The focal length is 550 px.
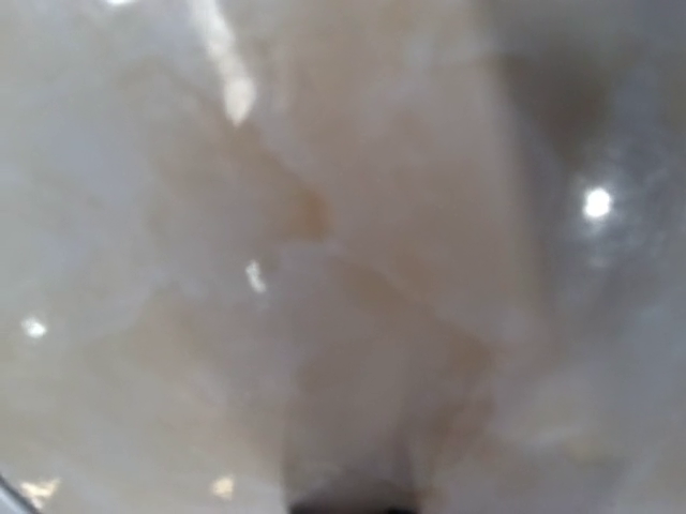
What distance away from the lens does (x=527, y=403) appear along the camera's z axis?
2.88 inches

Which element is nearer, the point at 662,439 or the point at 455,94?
the point at 455,94

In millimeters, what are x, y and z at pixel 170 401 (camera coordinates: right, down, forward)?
(-26, 22, 81)

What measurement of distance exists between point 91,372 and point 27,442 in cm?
3.2

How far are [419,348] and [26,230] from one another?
5.4cm

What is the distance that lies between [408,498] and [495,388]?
0.099 ft

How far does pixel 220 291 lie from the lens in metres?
0.068

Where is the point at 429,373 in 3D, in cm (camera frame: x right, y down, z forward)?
(1.2, 1.5, 7.2)

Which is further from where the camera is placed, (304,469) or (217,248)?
(304,469)

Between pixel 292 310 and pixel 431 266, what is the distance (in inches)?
0.72

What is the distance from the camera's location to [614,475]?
0.081 metres

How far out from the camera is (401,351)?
0.230 feet

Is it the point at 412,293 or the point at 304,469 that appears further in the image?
the point at 304,469

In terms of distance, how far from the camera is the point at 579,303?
2.49 inches

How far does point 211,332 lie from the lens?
72mm

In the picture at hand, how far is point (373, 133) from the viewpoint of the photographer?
54mm

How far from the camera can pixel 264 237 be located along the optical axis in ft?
0.205

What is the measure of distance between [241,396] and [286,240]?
0.029m

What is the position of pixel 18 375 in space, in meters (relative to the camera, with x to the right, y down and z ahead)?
(-0.053, 0.020, 0.083)

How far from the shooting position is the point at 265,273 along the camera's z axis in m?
0.065
